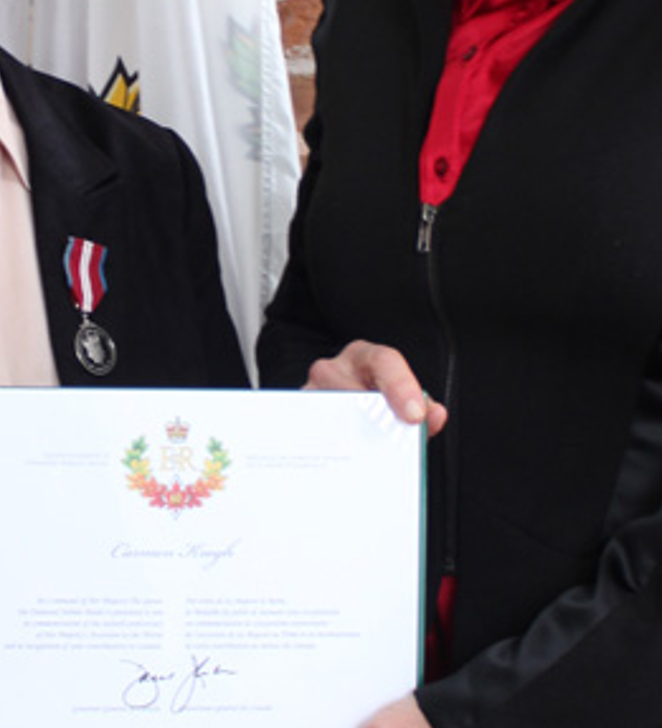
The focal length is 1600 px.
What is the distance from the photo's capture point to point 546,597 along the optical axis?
1.25m

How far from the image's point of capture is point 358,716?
1243 millimetres

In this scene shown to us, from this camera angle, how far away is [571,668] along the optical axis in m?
1.18

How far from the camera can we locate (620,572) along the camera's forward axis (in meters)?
1.18

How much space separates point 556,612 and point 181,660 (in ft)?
0.92

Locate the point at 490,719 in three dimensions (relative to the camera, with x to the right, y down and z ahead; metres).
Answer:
(0.11, 0.25, 1.19)

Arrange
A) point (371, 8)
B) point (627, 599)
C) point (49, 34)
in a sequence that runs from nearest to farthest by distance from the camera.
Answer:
point (627, 599) < point (371, 8) < point (49, 34)

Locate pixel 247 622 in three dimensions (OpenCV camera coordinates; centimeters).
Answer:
(-6, 19, 124)

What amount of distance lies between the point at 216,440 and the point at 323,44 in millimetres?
458

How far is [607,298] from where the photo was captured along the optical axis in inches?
46.7

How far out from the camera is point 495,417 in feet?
4.11

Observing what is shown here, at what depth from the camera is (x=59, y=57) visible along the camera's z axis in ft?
5.99

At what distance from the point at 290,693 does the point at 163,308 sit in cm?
39

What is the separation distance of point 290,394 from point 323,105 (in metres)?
0.36

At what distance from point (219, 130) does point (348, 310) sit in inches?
20.1

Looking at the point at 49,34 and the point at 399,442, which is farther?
the point at 49,34

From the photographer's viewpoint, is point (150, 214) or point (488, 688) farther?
point (150, 214)

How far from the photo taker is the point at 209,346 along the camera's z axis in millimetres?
1532

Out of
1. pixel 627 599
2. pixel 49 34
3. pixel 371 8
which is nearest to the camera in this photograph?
pixel 627 599

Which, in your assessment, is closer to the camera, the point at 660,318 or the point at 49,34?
the point at 660,318

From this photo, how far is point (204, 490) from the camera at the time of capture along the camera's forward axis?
121 centimetres

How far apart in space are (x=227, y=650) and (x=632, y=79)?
0.52 m

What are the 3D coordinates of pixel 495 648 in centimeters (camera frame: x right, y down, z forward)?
(12, 21, 121)
